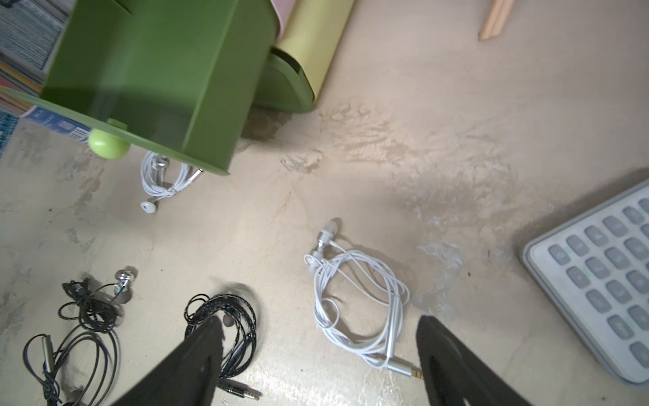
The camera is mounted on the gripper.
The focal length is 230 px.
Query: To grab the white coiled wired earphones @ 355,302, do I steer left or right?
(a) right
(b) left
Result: a
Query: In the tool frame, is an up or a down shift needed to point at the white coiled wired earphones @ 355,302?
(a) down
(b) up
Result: a
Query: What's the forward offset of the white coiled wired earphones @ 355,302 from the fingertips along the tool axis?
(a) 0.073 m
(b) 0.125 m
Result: a
